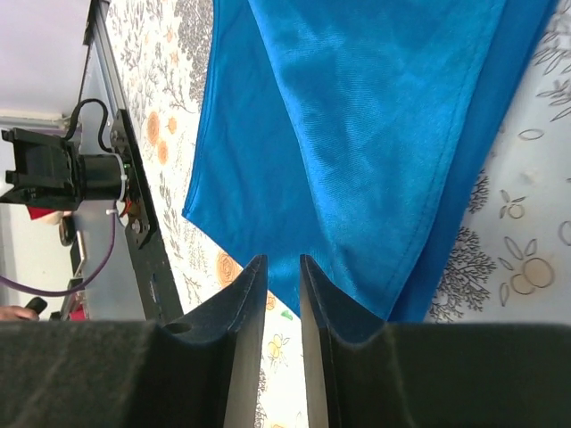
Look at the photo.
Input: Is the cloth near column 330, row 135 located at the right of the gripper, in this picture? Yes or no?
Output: Yes
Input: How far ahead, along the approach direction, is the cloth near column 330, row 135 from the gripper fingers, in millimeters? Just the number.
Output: 78
